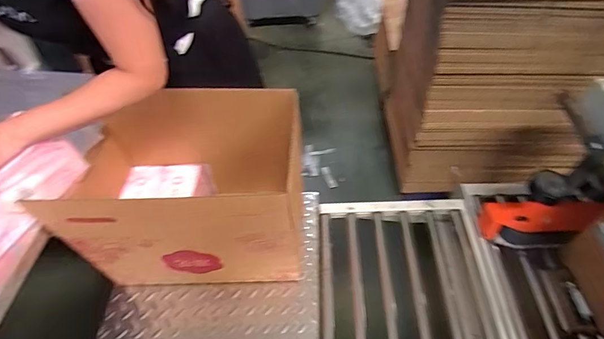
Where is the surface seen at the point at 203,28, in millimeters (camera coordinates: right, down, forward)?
(-194, -283, 738)

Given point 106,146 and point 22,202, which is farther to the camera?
point 106,146

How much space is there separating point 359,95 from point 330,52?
1.364 feet

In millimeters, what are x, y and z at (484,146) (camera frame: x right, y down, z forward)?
(643, -80, 1240)

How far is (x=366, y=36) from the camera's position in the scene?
221.6 centimetres

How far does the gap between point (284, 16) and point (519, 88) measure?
157.3cm

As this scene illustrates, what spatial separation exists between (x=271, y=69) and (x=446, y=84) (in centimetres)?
124.4

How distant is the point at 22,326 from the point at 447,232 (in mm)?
1383

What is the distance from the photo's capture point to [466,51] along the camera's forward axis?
93.4 centimetres

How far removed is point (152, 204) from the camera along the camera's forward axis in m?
0.64

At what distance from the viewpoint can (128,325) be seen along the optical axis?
0.89 m

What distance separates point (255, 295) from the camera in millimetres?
915

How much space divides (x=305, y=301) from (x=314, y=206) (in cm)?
26.7

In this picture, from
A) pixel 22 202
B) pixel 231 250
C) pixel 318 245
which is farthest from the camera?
pixel 318 245

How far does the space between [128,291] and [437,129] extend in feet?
3.22

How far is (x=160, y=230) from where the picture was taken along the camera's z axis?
0.71 metres

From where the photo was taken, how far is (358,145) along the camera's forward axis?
1841 mm

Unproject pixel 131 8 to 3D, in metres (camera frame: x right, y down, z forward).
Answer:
(-0.253, -0.242, 0.563)

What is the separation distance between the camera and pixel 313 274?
0.94 meters

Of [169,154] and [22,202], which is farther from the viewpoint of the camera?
[169,154]

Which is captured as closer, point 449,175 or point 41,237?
point 41,237

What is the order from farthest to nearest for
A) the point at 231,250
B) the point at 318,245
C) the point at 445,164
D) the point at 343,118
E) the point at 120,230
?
1. the point at 343,118
2. the point at 445,164
3. the point at 318,245
4. the point at 231,250
5. the point at 120,230

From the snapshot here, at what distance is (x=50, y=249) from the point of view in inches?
56.43
